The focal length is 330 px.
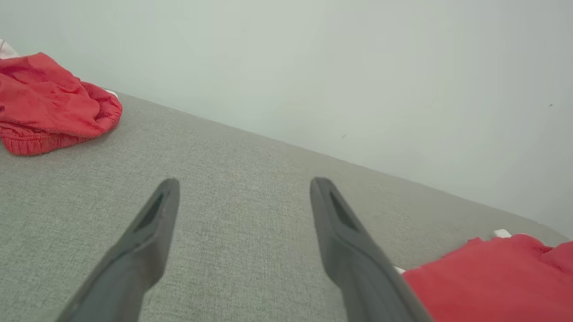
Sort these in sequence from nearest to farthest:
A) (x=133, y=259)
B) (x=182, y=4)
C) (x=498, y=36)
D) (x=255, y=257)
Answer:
(x=133, y=259)
(x=255, y=257)
(x=182, y=4)
(x=498, y=36)

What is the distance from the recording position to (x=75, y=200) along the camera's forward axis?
0.230m

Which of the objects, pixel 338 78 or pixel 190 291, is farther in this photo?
pixel 338 78

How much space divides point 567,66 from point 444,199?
0.416m

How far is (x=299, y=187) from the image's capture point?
0.378m

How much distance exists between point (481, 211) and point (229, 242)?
48.3 centimetres

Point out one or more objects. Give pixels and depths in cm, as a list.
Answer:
- garment [512, 298]: 26.6 cm

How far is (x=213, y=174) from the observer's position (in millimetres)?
334

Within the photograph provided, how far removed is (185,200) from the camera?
0.277 m

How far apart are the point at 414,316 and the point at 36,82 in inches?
15.67

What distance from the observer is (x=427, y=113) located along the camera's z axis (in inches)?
27.97

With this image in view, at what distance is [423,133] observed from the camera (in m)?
0.730

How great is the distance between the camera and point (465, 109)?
716 mm

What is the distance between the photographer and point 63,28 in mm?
553

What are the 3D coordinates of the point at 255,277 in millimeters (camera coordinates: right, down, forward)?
(-22, 88, 237)

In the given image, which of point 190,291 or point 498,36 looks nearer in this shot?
point 190,291

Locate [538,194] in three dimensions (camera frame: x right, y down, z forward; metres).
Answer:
(0.602, 0.081, 0.830)

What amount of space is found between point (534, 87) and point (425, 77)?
9.09 inches
